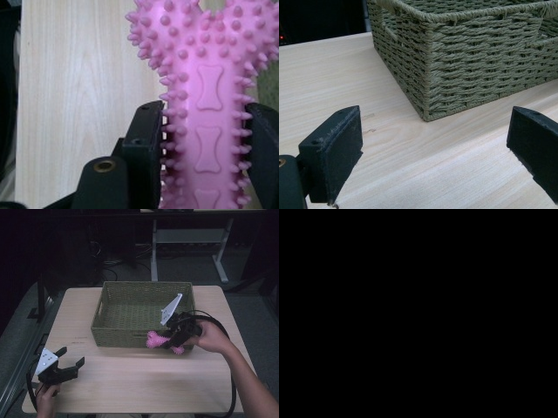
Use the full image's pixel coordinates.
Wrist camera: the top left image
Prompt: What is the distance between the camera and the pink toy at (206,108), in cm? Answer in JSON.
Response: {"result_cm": 7}

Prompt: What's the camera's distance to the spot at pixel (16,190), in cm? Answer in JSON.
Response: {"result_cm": 26}

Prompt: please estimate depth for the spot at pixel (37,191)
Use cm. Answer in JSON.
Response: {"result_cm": 26}

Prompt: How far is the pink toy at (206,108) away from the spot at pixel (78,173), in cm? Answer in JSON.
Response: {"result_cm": 21}

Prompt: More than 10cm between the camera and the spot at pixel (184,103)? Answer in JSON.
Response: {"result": false}

